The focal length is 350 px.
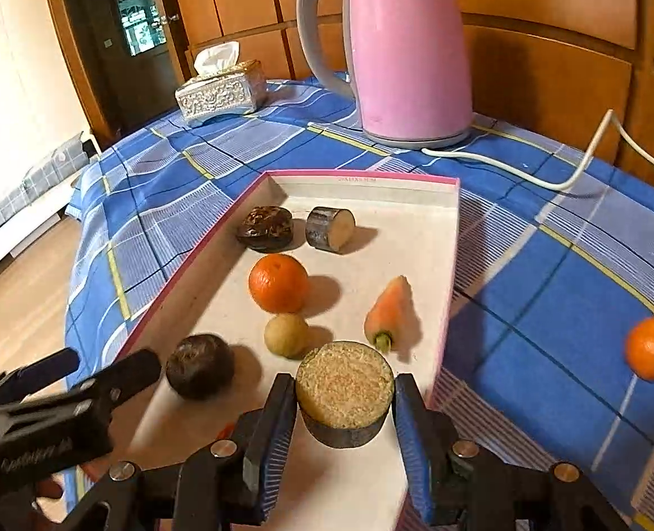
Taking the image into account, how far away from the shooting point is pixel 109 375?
0.129 meters

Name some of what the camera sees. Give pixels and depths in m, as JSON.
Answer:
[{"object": "dark-skinned cut stub", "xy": [344, 400], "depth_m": 0.109}, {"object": "carrot", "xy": [389, 313], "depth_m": 0.192}]

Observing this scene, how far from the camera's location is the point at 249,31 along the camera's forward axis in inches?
32.35

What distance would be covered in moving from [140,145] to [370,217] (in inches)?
26.05

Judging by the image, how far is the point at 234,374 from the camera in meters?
0.201

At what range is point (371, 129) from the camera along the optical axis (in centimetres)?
39.3

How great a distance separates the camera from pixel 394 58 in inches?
12.44

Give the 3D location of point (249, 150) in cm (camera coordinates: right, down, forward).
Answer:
(-11.4, -17.0, 48.0)

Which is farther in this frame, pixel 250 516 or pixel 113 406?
pixel 113 406

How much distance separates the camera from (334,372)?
0.382ft

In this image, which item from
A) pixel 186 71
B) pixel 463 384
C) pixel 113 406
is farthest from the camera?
pixel 186 71

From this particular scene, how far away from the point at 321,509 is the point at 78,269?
1.411 ft

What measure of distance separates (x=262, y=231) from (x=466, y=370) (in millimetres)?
181

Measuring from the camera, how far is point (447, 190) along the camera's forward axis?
270 millimetres

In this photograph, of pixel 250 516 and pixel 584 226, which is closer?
pixel 250 516

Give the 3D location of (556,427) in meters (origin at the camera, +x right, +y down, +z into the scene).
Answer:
(0.126, 0.087, 0.144)

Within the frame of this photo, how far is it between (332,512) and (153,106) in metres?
4.660

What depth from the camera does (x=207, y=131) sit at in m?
0.609
